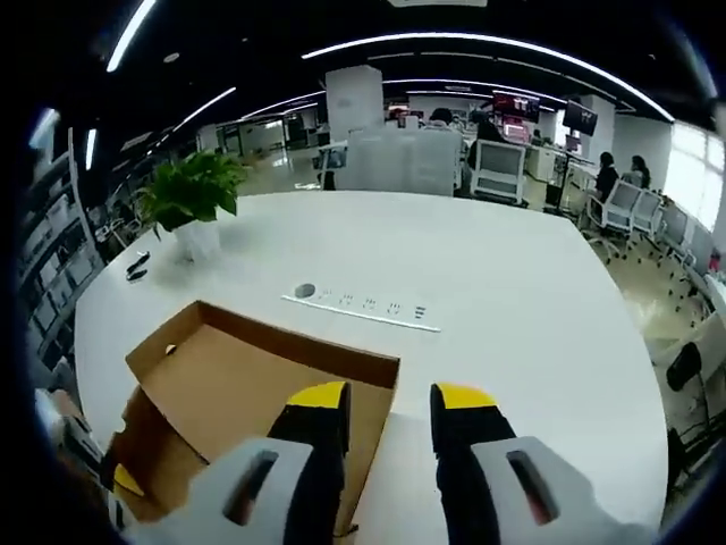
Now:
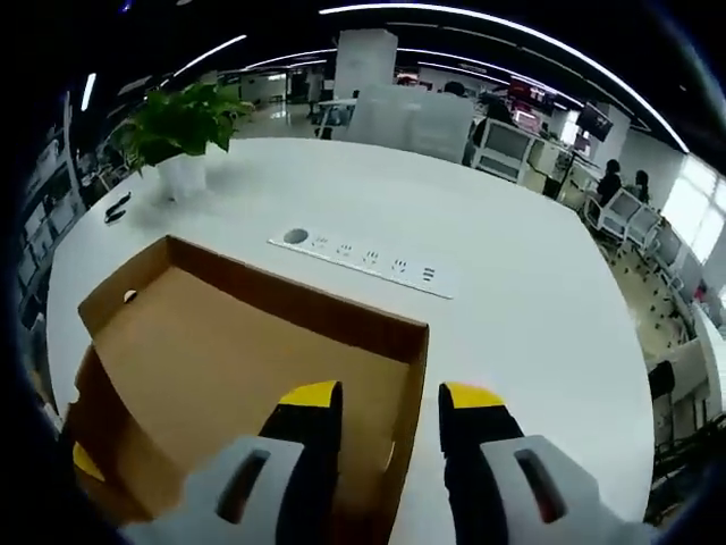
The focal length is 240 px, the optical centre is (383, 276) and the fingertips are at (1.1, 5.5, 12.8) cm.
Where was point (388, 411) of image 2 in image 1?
[376, 433]
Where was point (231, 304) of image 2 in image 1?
[253, 353]
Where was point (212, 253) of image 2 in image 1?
[236, 315]
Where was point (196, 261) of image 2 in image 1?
[223, 320]
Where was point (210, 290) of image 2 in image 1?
[235, 341]
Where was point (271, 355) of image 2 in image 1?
[287, 390]
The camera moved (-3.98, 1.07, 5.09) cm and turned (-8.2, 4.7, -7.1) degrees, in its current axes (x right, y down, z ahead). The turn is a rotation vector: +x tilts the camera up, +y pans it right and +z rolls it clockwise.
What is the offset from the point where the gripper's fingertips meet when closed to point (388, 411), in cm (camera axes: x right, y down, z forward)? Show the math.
In image 1: (376, 433)
Lens distortion: too large to triangulate
Depth by eye ~ 14.1 cm
Right of the camera ~ 0.4 cm
Down from the camera ~ 8.9 cm
Offset = (right, down, depth) - fingertips = (0.4, 8.9, 14.1) - (1.1, 5.5, 12.8) = (-0.7, 3.4, 1.3) cm
Between the fingers? no
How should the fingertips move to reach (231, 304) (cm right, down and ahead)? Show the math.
In image 1: (253, 353)
Lens distortion: too large to triangulate
Depth by eye ~ 18.8 cm
Right of the camera ~ -13.9 cm
Down from the camera ~ 2.6 cm
Offset = (right, down, depth) - fingertips = (-13.9, 2.6, 18.8) - (1.1, 5.5, 12.8) = (-15.0, -2.9, 6.0) cm
Between the fingers? no
